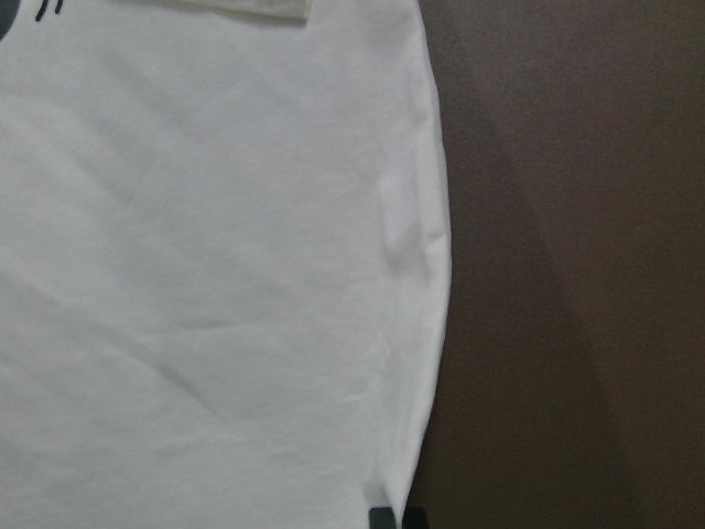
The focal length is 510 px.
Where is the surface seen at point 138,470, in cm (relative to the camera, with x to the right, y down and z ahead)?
(-9.5, 9.2, 22.5)

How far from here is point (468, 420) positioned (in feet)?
0.675

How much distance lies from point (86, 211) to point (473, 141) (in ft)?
0.565

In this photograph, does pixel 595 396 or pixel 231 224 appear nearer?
pixel 595 396

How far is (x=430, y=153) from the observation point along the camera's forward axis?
8.11 inches

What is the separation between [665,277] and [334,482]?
0.155 metres

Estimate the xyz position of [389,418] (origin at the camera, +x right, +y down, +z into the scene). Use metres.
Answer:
(0.014, 0.064, 0.208)

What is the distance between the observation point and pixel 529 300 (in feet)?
0.666

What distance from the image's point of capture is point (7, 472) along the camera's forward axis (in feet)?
0.767

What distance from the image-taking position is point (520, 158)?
20.4cm

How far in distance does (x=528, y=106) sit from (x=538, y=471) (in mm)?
145

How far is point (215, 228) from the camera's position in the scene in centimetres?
22.1

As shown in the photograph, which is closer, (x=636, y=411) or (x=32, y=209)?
(x=636, y=411)

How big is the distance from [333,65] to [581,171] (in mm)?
110

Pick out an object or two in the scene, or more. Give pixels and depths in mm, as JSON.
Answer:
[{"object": "hem", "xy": [386, 501], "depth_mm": 195}]

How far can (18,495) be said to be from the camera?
9.19 inches

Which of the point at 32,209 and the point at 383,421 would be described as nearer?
the point at 383,421

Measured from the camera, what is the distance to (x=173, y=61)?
224 mm
